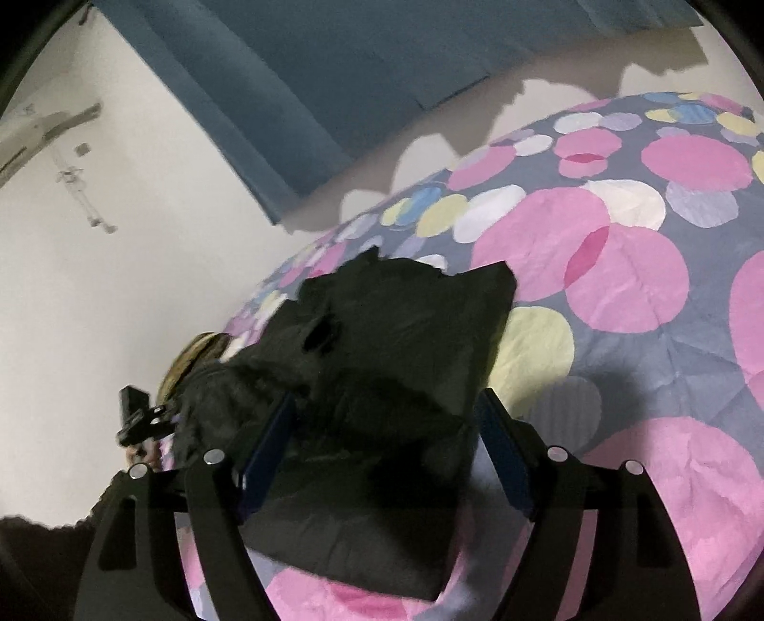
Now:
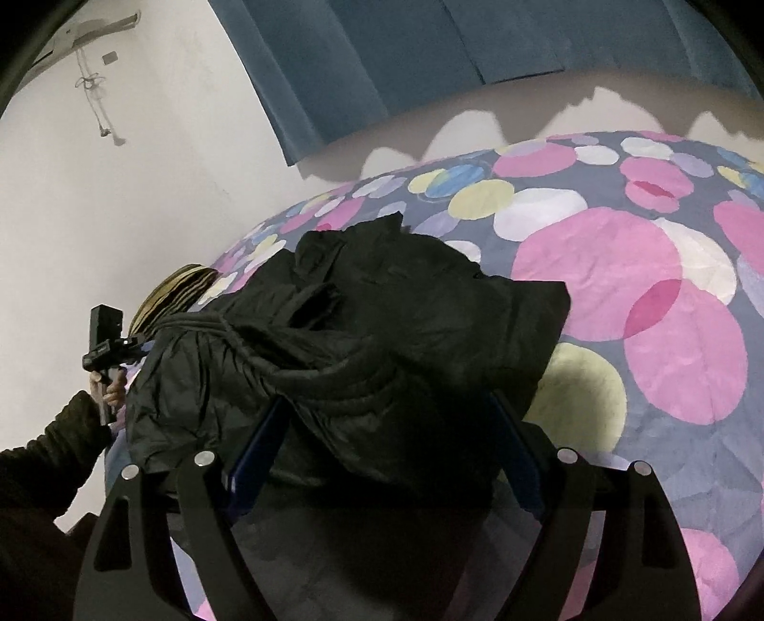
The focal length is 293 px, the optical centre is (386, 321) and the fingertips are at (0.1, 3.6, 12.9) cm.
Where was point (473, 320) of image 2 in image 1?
[436, 310]
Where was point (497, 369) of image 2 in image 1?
[460, 343]
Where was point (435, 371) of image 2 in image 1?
[412, 355]
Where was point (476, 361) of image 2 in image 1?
[442, 342]
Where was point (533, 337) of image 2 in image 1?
[485, 310]
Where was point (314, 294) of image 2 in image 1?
[317, 324]
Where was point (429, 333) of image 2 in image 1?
[403, 329]
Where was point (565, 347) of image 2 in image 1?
[517, 311]
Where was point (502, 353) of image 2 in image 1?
[462, 330]
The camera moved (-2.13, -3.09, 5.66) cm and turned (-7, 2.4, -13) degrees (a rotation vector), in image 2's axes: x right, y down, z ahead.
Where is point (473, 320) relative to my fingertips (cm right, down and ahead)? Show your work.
Same point in image 1: (436, 310)
Lens distortion: small
Without the rotation = (436, 310) rotated by (7, -2.4, 13) degrees = (429, 285)
Disparity in x = 429 - 473 = -44 px
Pixels from centre = 429 - 386 = 43 px
Depth = (focal length · move right - pixels from centre · move ahead) / disparity = (293 · (-2.13) - 43 · 5.66) / (-44) = (-624.09 - 243.38) / (-44) = -867.47 / (-44) = 19.7 cm
Right of the camera ≈ 6.0 cm
Down from the camera ≈ -0.1 cm
Offset = (right, down, depth) - fingertips = (6.0, -0.1, 19.7) - (0.1, 3.6, 12.9) = (5.9, -3.7, 6.8) cm
Would closing now pinch that exact spot? no
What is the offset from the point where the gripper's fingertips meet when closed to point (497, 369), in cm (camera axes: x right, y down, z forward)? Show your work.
Same point in image 1: (460, 343)
Lens distortion: too large to triangulate
Estimated depth ≈ 16.6 cm
Right of the camera ≈ 6.7 cm
Down from the camera ≈ 2.9 cm
Offset = (right, down, depth) - fingertips = (6.7, 2.9, 16.6) - (0.1, 3.6, 12.9) = (6.6, -0.7, 3.7) cm
Would closing now pinch that exact spot? no
